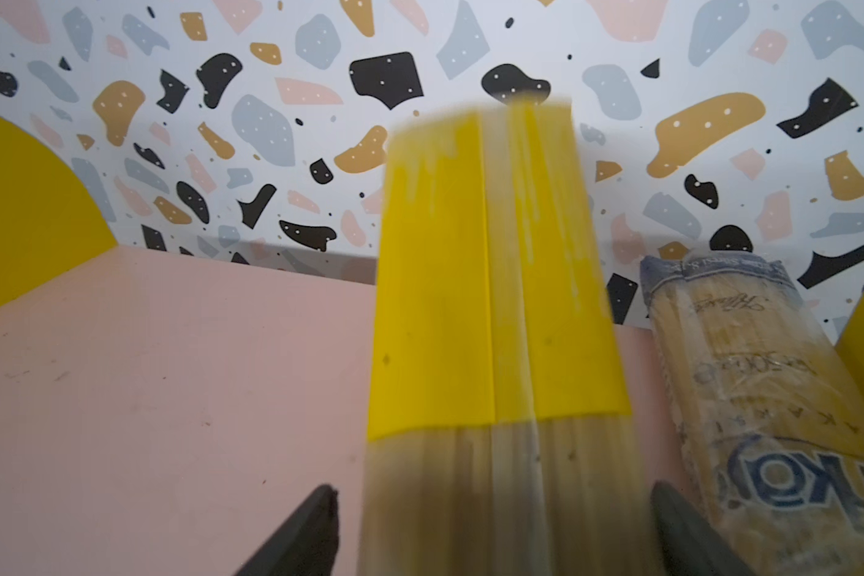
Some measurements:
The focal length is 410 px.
If the dark-blue-ended pack at column 760, row 390 were moved slightly leftward in the frame, would it get farther from the yellow-ended pack at column 488, row 299 in the image? Format: JSON
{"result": "no"}
Were the wrist camera rolled upside down about its lens axis, would the yellow-ended pack at column 488, row 299 show up to the right or left of the dark-blue-ended pack at column 760, row 390? Format: JSON
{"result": "right"}
